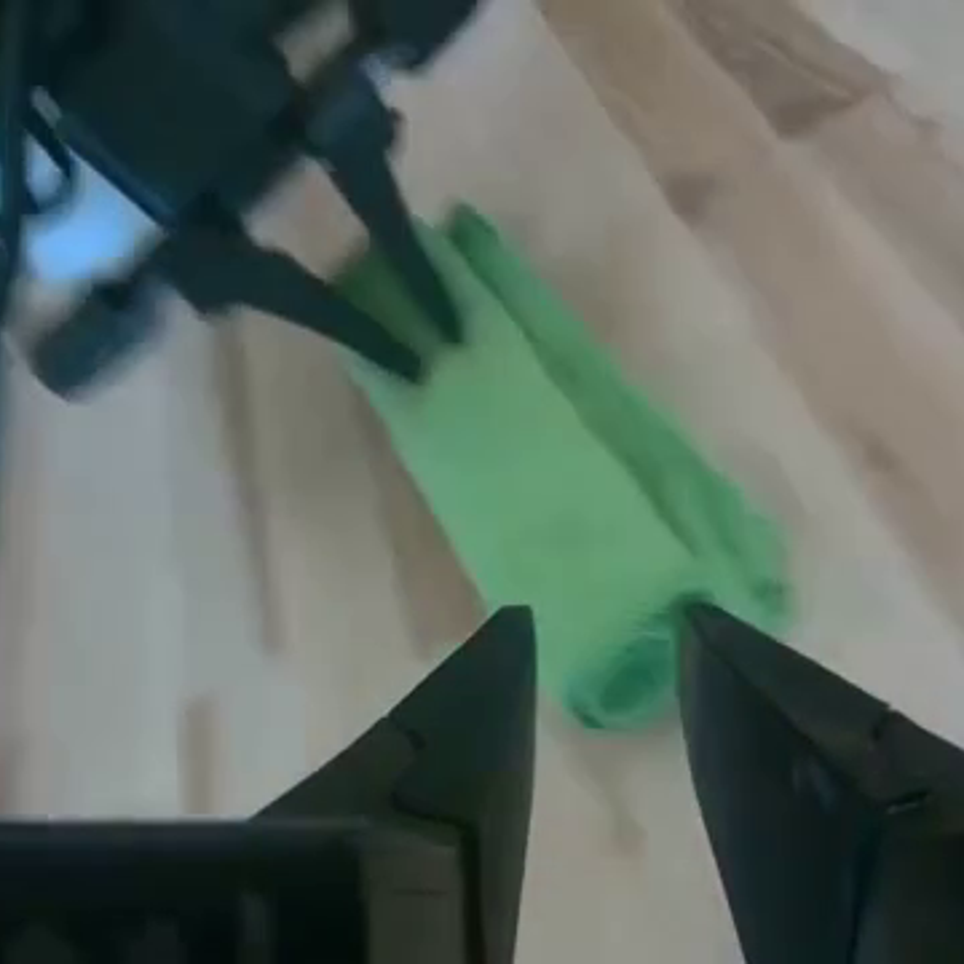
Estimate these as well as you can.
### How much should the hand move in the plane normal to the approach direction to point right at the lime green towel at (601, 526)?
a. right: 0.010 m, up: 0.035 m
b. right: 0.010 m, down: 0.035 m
b

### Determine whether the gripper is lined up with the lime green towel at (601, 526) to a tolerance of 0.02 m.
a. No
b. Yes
a

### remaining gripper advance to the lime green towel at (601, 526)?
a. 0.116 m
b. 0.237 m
a

